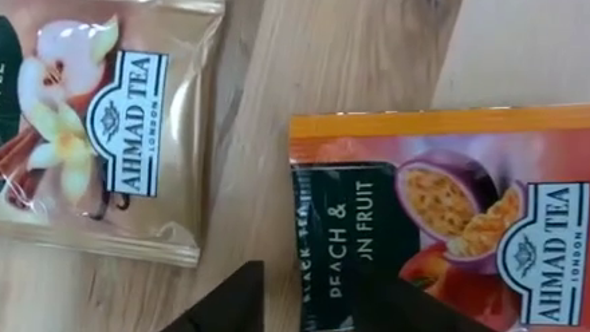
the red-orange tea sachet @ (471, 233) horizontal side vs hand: right
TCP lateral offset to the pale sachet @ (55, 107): left: 5.9 cm
